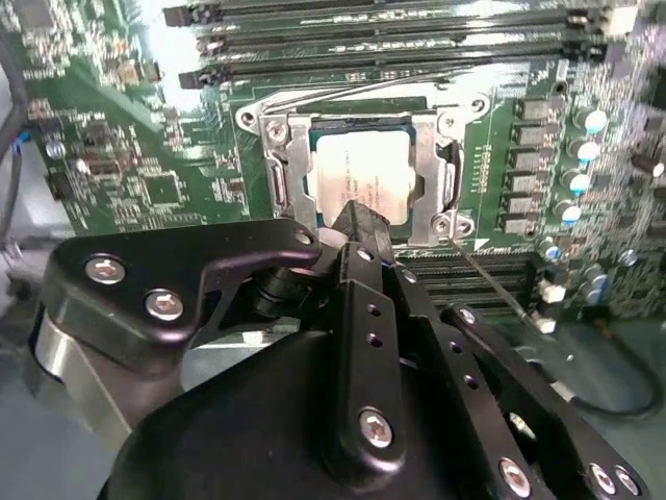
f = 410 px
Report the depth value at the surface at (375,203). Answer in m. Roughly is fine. 0.18 m
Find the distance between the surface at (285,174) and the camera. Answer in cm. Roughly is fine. 18 cm
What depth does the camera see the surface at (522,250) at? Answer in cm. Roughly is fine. 20 cm
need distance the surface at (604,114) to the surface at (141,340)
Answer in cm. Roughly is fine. 18 cm
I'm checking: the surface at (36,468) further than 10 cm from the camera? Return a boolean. true
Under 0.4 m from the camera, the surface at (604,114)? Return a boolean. true
